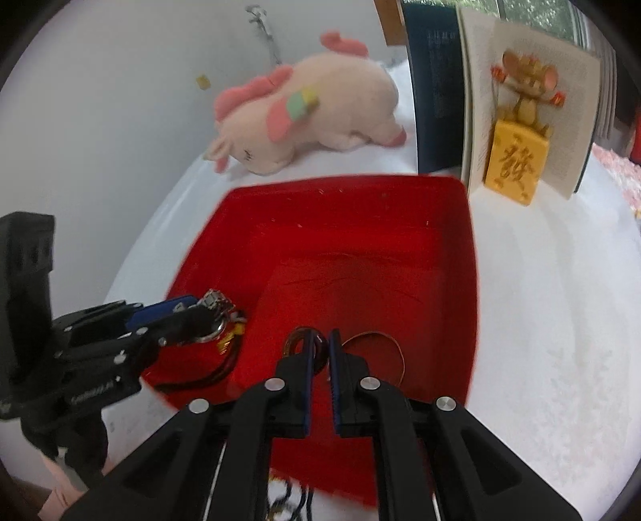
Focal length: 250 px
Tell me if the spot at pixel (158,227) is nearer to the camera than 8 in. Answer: no
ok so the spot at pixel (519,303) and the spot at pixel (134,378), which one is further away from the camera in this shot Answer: spot at pixel (519,303)
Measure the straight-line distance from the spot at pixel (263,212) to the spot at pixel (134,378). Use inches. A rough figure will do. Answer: 9
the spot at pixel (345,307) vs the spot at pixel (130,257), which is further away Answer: spot at pixel (130,257)
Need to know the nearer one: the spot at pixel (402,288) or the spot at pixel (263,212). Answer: spot at pixel (402,288)
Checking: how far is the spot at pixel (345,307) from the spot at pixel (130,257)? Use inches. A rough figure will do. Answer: 20
